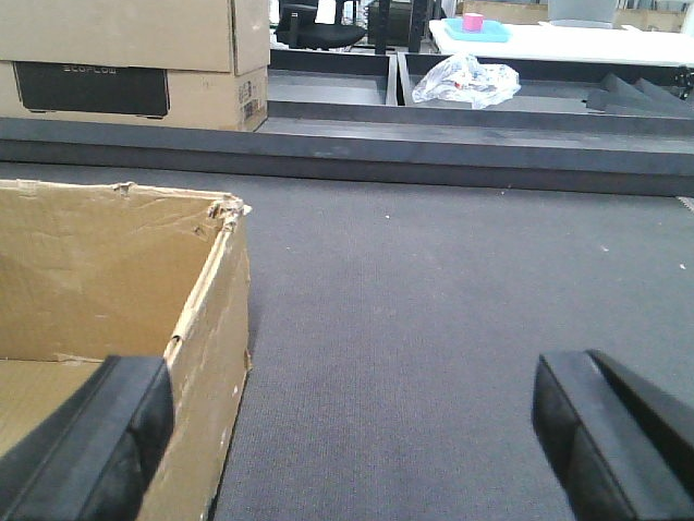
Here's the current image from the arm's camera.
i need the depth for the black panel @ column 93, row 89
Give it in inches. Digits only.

33.2

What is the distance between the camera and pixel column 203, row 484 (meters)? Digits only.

0.417

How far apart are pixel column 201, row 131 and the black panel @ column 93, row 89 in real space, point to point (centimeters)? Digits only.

18.0

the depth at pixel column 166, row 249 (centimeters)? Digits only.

42.8

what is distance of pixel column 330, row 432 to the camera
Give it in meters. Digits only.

0.466

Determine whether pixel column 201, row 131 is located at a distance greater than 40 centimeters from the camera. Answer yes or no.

yes

